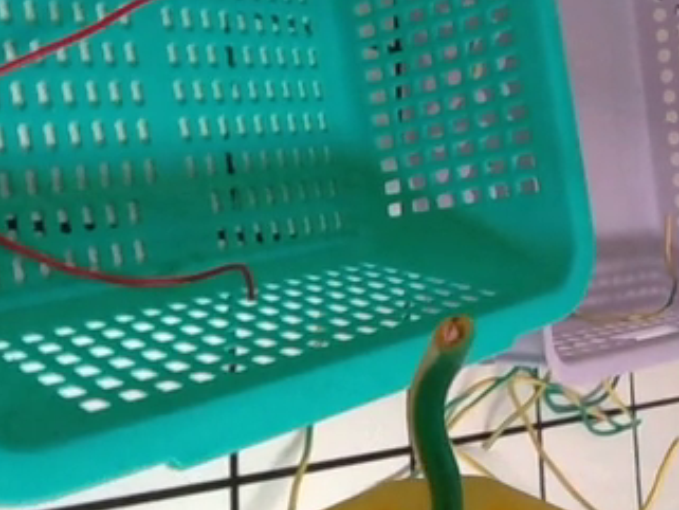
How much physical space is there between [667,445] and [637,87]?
24.9 cm

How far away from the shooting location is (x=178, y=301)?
32.1 cm

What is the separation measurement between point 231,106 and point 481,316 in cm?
14.1

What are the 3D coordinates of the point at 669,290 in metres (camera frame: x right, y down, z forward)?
(0.228, 0.025, 0.560)

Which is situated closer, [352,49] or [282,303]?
[282,303]

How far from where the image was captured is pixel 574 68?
523 mm

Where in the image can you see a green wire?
[432,434]

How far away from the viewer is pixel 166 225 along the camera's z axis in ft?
1.100

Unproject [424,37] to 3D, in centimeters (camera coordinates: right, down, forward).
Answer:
(3.9, -9.9, 37.3)

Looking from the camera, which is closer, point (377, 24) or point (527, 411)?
point (377, 24)

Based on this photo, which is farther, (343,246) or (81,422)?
(343,246)

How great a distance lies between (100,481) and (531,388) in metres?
0.312

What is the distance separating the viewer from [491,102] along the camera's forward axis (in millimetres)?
352

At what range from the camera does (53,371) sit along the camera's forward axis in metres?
0.250

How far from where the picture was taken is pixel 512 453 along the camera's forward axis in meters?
0.457

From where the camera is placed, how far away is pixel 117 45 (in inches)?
12.87

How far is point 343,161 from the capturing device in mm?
392
